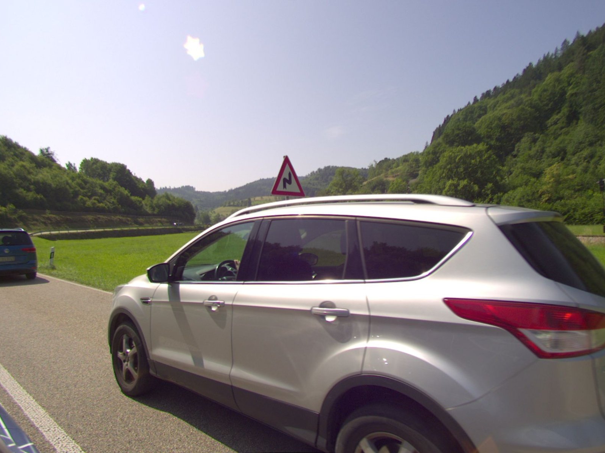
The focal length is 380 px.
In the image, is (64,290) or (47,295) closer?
(47,295)

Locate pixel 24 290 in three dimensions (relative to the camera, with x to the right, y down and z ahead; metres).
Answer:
(-7.31, 1.63, 9.80)

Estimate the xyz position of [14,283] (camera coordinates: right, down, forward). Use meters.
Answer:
(-8.49, 1.65, 11.00)

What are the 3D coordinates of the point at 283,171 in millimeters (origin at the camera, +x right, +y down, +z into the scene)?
(-337, -970, 6741)

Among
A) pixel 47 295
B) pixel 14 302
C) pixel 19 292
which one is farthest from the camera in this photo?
pixel 19 292

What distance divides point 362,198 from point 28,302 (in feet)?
28.8

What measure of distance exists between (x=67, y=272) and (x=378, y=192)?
16.2 meters

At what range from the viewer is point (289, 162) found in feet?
22.7

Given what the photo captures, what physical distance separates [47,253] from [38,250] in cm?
31

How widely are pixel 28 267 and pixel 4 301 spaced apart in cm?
244

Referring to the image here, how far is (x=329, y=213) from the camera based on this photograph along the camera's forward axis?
226 cm

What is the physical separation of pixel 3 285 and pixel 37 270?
1.53m

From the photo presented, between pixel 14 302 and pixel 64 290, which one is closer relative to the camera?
pixel 14 302

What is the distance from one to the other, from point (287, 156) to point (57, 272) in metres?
11.8

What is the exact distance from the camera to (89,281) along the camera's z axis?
11552mm

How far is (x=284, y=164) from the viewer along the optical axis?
680 centimetres

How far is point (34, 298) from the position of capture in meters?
8.69

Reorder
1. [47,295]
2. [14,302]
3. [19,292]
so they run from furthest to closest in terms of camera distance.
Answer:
1. [19,292]
2. [47,295]
3. [14,302]

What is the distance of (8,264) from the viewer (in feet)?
32.8

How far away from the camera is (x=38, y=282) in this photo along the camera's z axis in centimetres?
1106

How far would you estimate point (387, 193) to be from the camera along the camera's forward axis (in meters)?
2.08

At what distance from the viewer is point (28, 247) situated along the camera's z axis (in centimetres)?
1040
